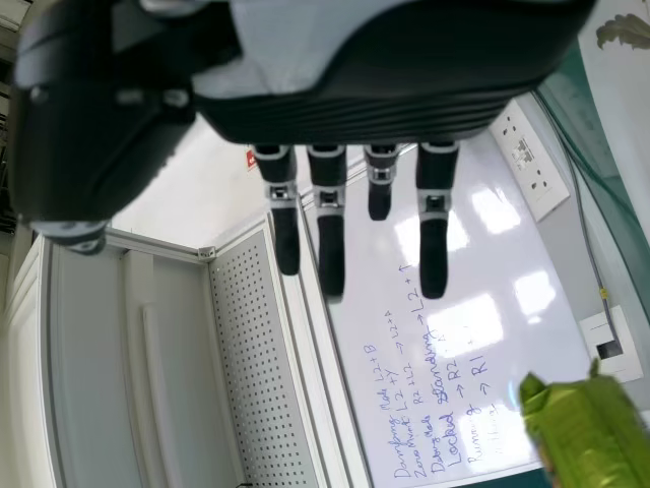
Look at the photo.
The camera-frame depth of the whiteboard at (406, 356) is 0.52 m.
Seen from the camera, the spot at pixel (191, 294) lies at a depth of 0.66 m.
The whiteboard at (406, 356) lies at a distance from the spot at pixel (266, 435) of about 0.27 m.
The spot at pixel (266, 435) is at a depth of 0.56 m.
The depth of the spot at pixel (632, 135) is 0.20 m.
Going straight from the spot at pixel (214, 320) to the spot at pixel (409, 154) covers 0.46 m.
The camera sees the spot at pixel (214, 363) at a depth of 0.63 m.
